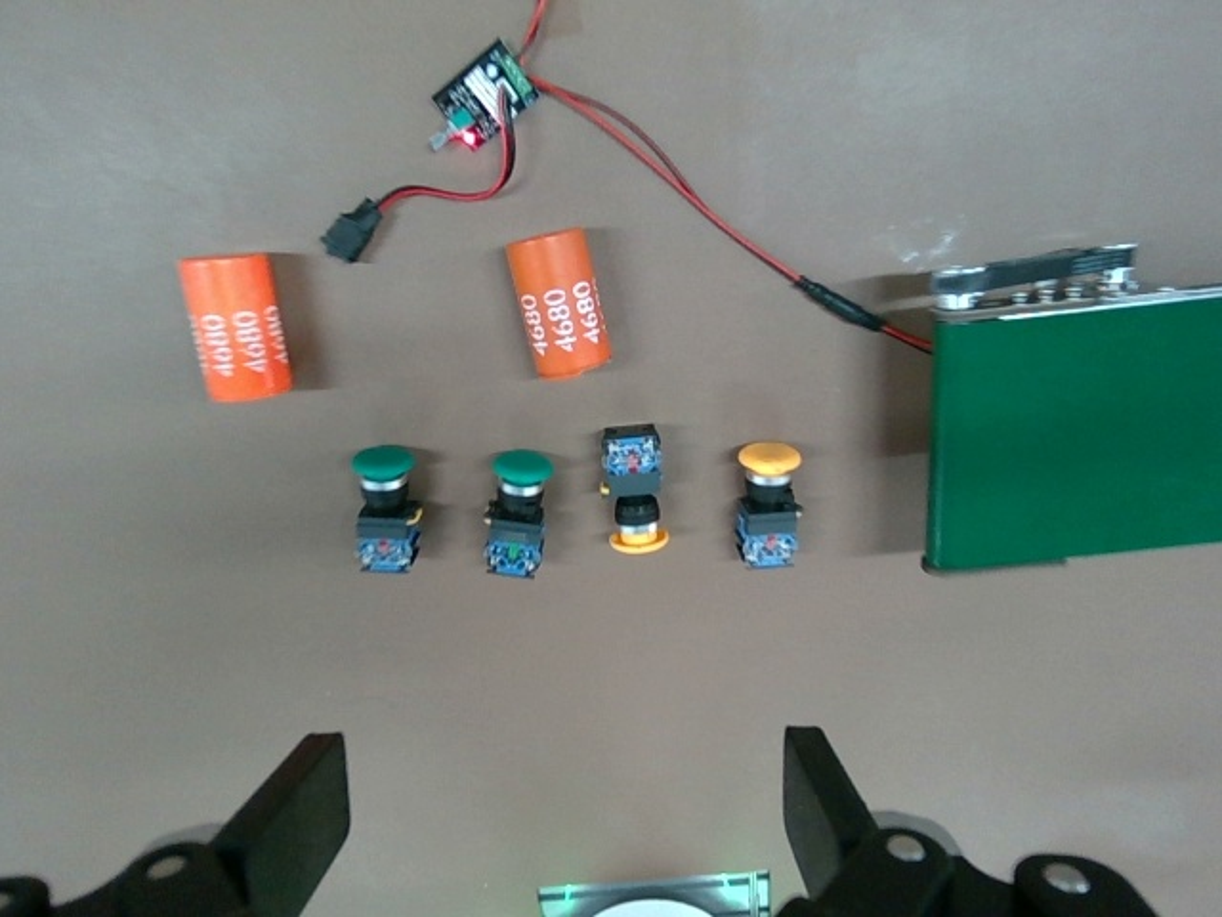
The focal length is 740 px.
To reach the yellow button at [770, 459], which way would the small circuit board at [468, 106] need to slide across the image, right or left? Right.
Toward the yellow button at [770, 459]: must the orange cylinder at [548, 266] shift left or right in the frame? Right.
To place the orange cylinder at [548, 266] at the small circuit board at [468, 106], would a person move it down or up in the picture? Up.
With the gripper camera view in mind, would the orange cylinder at [548, 266] be narrower than 8 cm? Yes.
In terms of the image's left and right, which way does the yellow button at [770, 459] go to reach the green-capped button at [524, 469]? Left.
Should the small circuit board at [468, 106] go down or up in the frame in order to reach the green-capped button at [524, 469]? Down.
If the orange cylinder at [548, 266] is your reference, is the yellow button at [770, 459] up or down in this image? Down.
